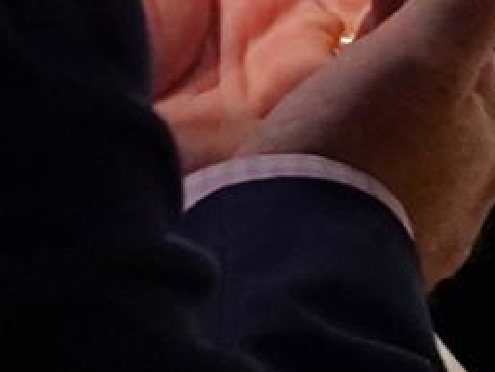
[request] the depth at the shirt cuff? A rough figure will do. Reply in plain English.
[reply] Seen from the camera, the shirt cuff lies at a depth of 43 in.
